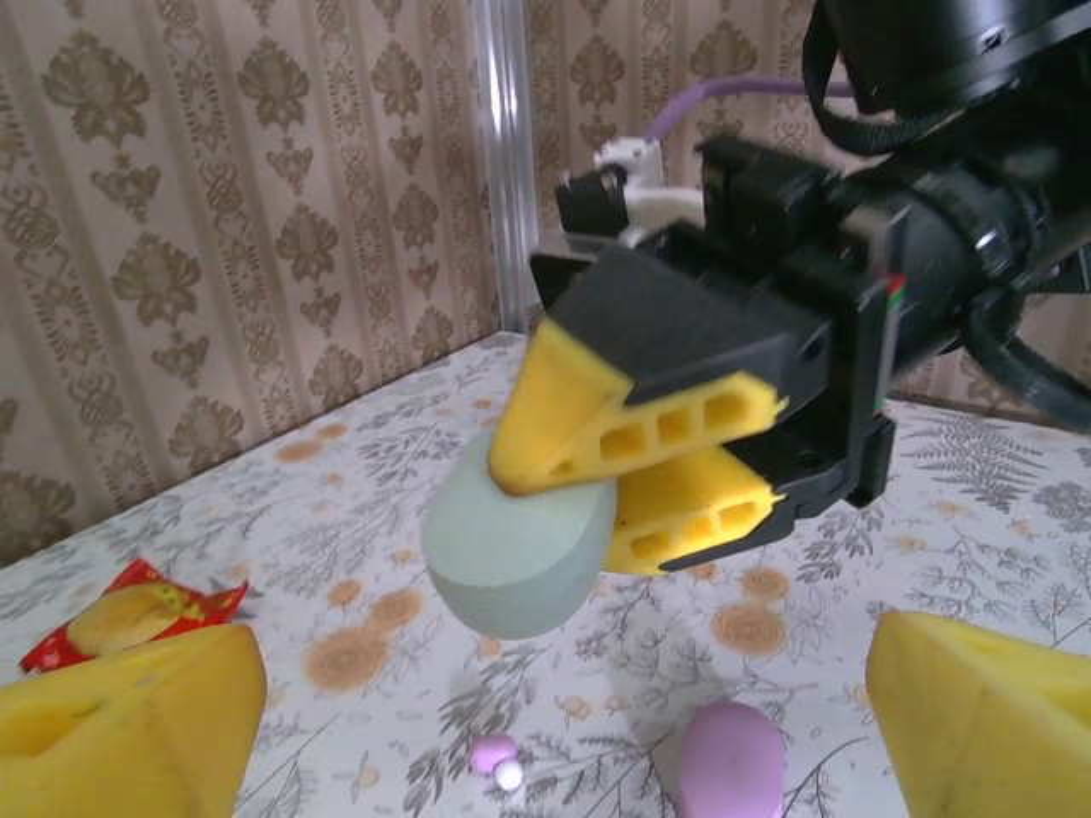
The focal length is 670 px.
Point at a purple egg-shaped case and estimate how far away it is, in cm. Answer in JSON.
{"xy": [733, 762], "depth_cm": 26.2}
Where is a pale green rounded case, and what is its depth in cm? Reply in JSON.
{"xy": [512, 571], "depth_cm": 13.6}
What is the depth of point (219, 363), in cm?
56.9
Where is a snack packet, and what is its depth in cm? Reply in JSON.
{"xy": [128, 617], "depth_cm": 35.8}
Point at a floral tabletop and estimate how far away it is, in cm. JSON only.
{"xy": [307, 529], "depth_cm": 47.4}
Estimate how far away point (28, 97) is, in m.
0.43
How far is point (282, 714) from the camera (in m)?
0.33
